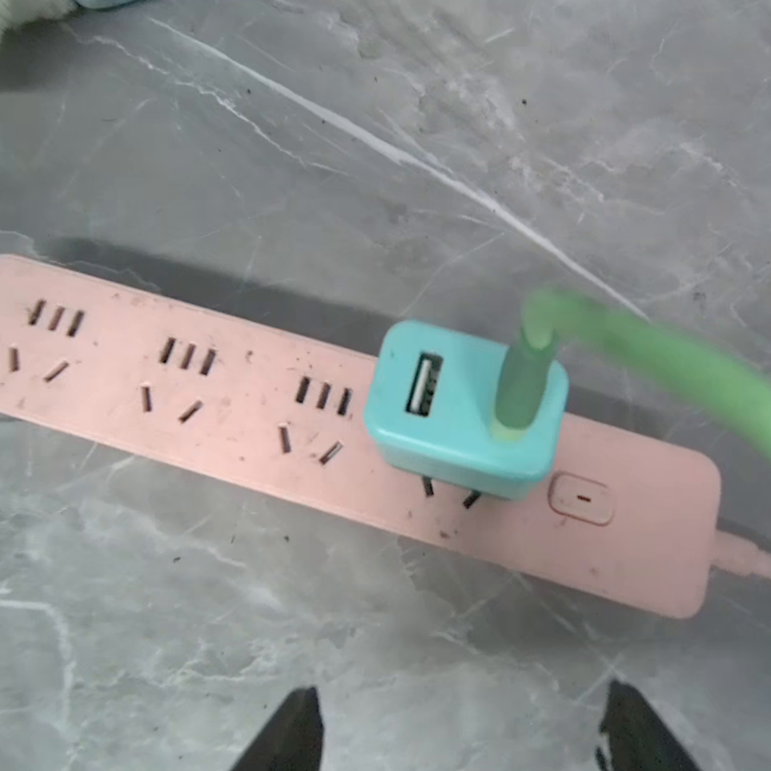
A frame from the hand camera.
Question: I need to know whether the teal USB adapter at pixel (x=467, y=409) is less than 10 cm from the hand's fingertips. Format: JSON
Answer: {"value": true}

Question: lateral offset of the pink power strip at pixel (x=322, y=435) from the gripper fingers (centimetres)? Format: JSON Positive means right.
Answer: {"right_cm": -3.6}

Question: Looking at the wrist feed, should the fingers be moved up or down to point at the pink power strip at pixel (x=322, y=435)? Format: JSON
Answer: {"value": "up"}

Question: If the hand keeps moving straight where it points, how far until the fingertips are level with the pink power strip at pixel (x=322, y=435) (centimetres)? Format: JSON
Answer: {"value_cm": 6.9}

